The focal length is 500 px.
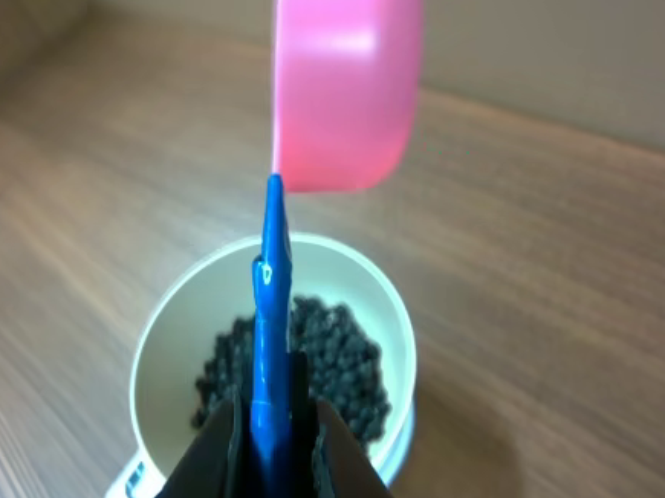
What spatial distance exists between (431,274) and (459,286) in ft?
0.076

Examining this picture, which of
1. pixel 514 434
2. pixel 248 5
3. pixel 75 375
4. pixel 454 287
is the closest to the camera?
pixel 514 434

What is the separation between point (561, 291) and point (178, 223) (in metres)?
0.347

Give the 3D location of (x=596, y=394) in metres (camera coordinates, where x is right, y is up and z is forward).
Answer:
(0.166, -0.092, 0.334)

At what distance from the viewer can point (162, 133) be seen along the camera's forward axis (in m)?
0.580

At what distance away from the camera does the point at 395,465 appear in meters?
0.315

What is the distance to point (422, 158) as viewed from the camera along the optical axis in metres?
0.470

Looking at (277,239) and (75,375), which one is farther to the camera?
(75,375)

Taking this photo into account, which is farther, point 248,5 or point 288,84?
point 248,5

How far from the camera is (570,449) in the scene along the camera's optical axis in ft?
1.048

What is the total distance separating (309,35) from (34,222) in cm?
55.8

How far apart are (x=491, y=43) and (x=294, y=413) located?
1.429ft

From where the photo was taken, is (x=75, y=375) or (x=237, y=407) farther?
(x=75, y=375)

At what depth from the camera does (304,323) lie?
34.1 cm

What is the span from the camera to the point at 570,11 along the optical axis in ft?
1.244

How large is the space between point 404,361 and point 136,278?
0.298 m

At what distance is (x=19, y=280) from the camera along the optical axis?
1.640ft

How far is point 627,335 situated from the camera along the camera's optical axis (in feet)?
1.146

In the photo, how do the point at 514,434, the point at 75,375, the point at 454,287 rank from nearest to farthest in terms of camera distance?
the point at 514,434 → the point at 454,287 → the point at 75,375

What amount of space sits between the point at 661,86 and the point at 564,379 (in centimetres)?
22.7

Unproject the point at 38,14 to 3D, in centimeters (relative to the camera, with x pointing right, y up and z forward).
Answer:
(-48.8, 39.2, 76.6)

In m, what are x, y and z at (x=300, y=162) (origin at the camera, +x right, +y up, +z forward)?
(-0.008, 0.021, 0.122)

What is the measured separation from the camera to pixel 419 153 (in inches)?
18.67
